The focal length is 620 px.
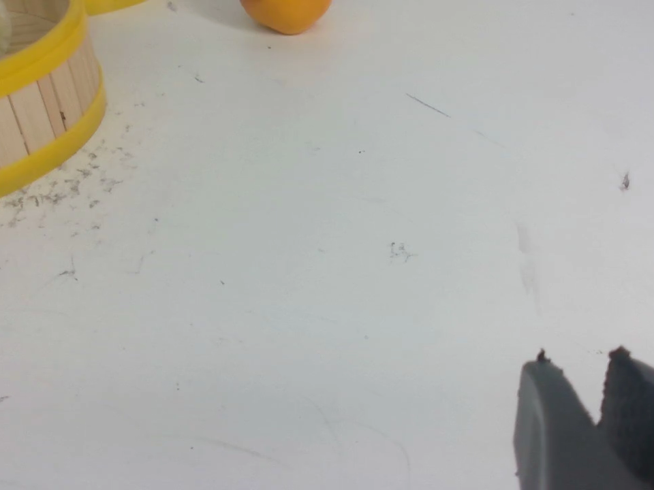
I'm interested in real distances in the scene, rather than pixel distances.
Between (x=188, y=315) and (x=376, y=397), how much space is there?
9.4 cm

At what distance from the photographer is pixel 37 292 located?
0.959ft

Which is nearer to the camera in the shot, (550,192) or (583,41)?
(550,192)

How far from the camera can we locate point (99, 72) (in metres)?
0.408

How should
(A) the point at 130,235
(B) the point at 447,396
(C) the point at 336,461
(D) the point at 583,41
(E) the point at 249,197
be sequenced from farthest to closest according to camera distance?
(D) the point at 583,41 → (E) the point at 249,197 → (A) the point at 130,235 → (B) the point at 447,396 → (C) the point at 336,461

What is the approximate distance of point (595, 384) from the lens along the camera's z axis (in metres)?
0.256

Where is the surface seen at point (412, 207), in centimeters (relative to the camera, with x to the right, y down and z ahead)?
(4.7, -2.1, 34.2)

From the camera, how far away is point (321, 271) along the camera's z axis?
304 millimetres

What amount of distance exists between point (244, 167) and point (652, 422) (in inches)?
12.04

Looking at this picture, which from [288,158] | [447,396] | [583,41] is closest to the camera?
[447,396]

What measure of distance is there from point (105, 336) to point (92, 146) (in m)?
0.156

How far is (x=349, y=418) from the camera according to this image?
9.57 inches

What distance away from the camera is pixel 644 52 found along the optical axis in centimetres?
49.0

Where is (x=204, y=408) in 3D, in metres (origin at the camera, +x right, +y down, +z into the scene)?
(-0.049, 0.065, 0.246)

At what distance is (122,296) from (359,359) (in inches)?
4.55

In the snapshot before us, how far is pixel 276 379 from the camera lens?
0.257 metres

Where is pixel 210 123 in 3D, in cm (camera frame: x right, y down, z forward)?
(-7.6, -7.9, 40.6)

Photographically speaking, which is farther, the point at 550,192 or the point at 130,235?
the point at 550,192

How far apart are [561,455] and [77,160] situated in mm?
351

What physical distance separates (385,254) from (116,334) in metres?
0.133

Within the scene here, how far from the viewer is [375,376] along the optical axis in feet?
0.846

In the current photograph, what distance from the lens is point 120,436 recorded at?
0.237 m

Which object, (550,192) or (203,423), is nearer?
(203,423)
